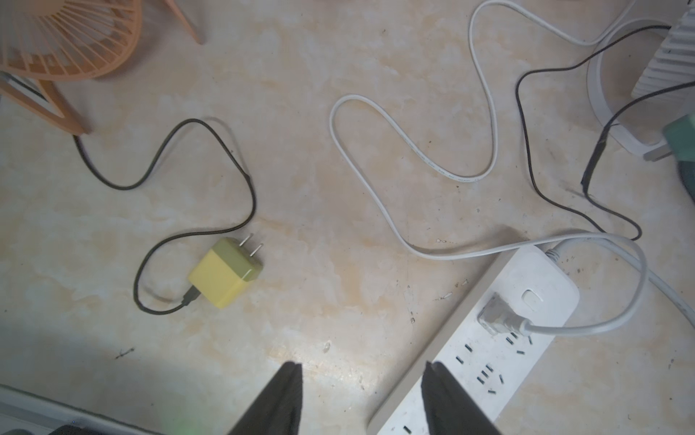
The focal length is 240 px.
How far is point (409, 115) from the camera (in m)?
0.246
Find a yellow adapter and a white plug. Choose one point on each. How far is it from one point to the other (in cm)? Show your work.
Yellow adapter: pixel (226, 273), depth: about 20.0 cm
White plug: pixel (496, 317), depth: about 19.8 cm
Difference across the image: about 22.4 cm
Depth difference = 20.0 - 19.8 = 0.2 cm
Total distance = sqrt(difference across the image^2 + depth difference^2) = sqrt(22.4^2 + 0.2^2) = 22.4 cm
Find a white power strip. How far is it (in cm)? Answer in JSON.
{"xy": [545, 274], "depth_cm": 21.2}
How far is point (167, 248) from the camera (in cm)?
22.2
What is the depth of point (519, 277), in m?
0.211
